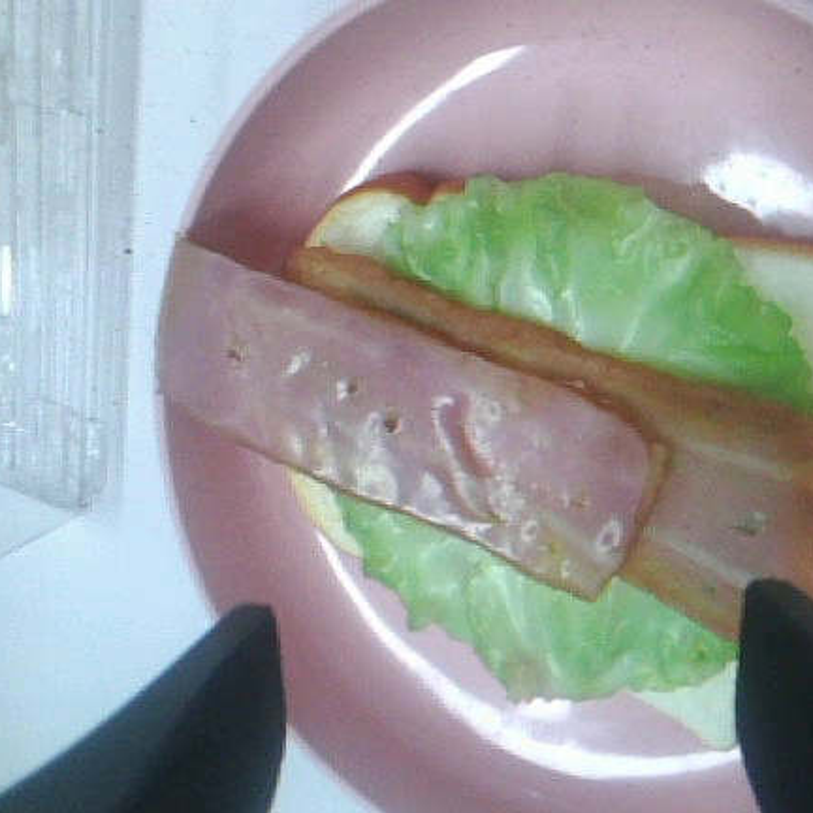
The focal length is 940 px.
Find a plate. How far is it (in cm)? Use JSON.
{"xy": [757, 102], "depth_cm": 18.8}
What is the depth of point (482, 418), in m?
0.20
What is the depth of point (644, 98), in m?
0.20
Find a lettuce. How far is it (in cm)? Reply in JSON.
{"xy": [576, 255], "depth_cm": 18.8}
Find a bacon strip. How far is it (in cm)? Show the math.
Position in the image: (337, 390)
Edge pixels: (359, 495), (430, 336)
Span in the image = √((430 − 359)² + (495 − 336)²) = 174 px
True span ≈ 4.0 cm
Depth = focal length × true span / span in the image = 940 × 4.0 / 174 = 21.6 cm
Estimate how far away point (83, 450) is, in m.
0.30
